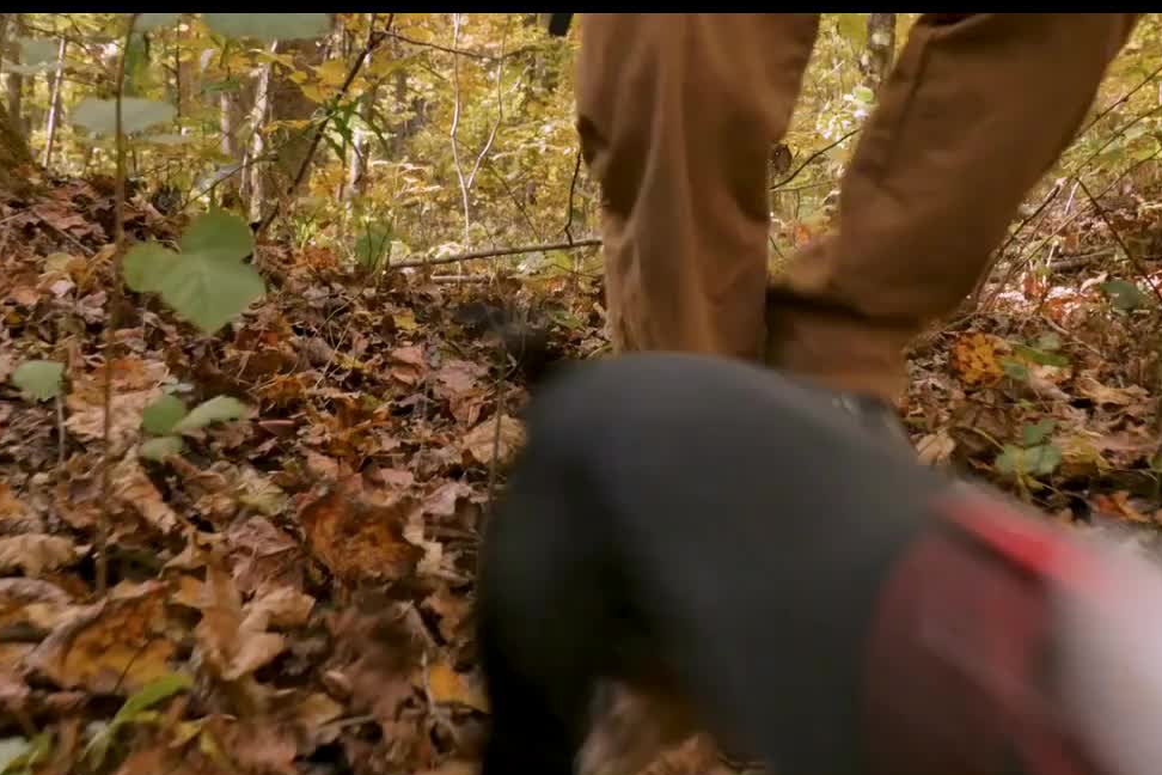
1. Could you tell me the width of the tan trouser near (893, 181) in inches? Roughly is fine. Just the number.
19
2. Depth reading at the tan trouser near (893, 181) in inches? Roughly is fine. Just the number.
48
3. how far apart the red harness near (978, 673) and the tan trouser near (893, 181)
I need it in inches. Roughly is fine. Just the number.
26
